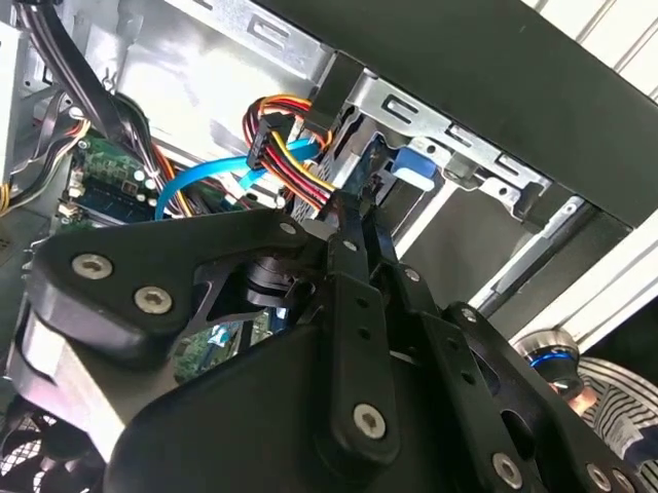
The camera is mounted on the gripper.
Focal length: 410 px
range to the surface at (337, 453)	2.3 in
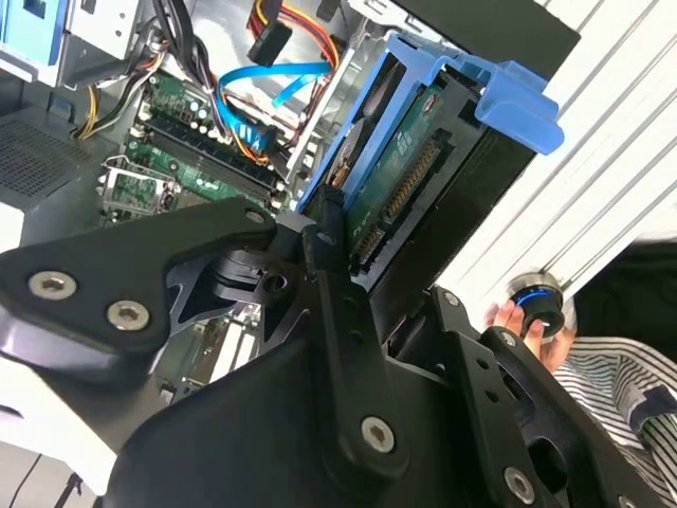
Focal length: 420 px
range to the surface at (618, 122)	16.2 in
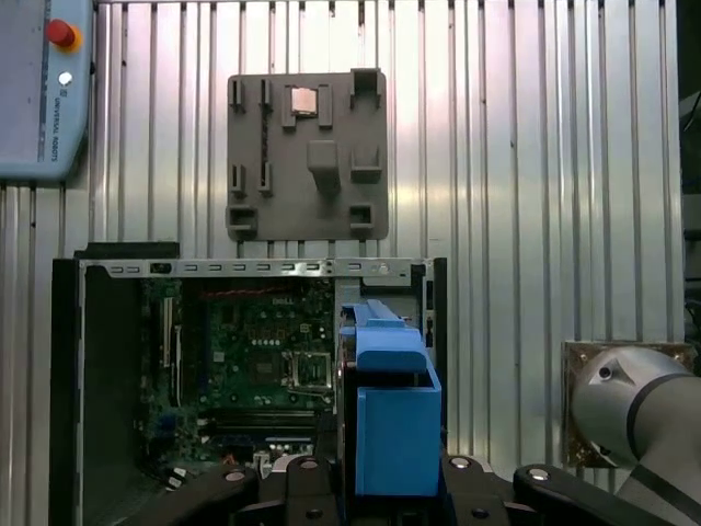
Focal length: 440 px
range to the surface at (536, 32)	22.6 in
